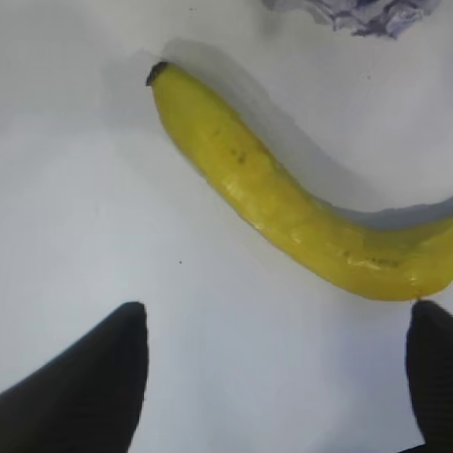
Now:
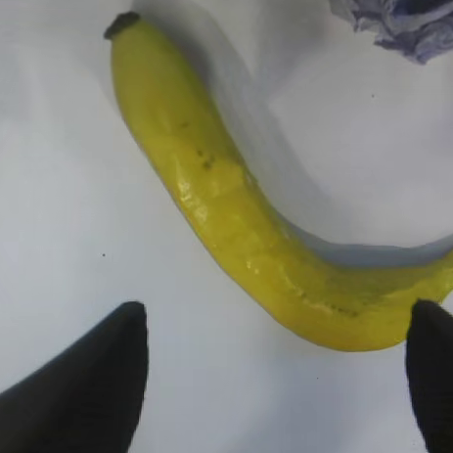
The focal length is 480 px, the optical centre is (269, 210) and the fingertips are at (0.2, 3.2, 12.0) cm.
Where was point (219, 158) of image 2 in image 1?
[249, 153]
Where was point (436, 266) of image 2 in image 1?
out of view
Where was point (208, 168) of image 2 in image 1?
[242, 162]
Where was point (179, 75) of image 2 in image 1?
[205, 97]
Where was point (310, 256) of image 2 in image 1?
[345, 222]
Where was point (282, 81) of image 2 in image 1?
[289, 85]
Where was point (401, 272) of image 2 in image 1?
[434, 224]
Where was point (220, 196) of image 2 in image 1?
[256, 182]
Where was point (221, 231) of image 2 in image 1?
[264, 212]
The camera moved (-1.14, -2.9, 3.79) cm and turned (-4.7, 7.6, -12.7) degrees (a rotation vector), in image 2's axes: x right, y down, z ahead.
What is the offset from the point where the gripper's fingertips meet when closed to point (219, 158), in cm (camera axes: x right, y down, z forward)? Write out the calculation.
Same point in image 1: (249, 153)
Lens distortion: small
Without the rotation = (249, 153) rotated by (4.7, -7.6, 12.7) degrees = (202, 102)
Shift in y = 102 - 158 = -56 px
Pixels from centre = 102 - 210 = -108 px
Depth = (focal length * move down - pixels from centre * move ahead) / shift = (480 * (-2.9) - (-108) * 3.79) / (-56) = (-1392 - (-409.32)) / (-56) = -982.68 / (-56) = 17.5 cm
Right of the camera = (x - centre x) * depth / focal length = (219 - 269) * 17.5 / 480 = -1.8 cm
Down from the camera = (y - centre y) * depth / focal length = (158 - 210) * 17.5 / 480 = -1.9 cm
Offset = (right, down, depth) - fingertips = (-1.8, -1.9, 17.5) - (0.2, 3.2, 12.0) = (-2.0, -5.1, 5.5) cm
Would the fingertips close on that exact spot? no
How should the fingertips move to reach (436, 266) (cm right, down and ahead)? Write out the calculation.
Same point in image 1: out of view, so can't triangulate
Estimated depth ≈ 23.9 cm
Right of the camera = (x - centre x) * depth / focal length = (436 - 269) * 23.9 / 480 = 8.3 cm
Down from the camera = (y - centre y) * depth / focal length = (266 - 210) * 23.9 / 480 = 2.8 cm
Offset = (right, down, depth) - fingertips = (8.3, 2.8, 23.9) - (0.2, 3.2, 12.0) = (8.1, -0.4, 11.9) cm
Would the fingertips close on that exact spot? no
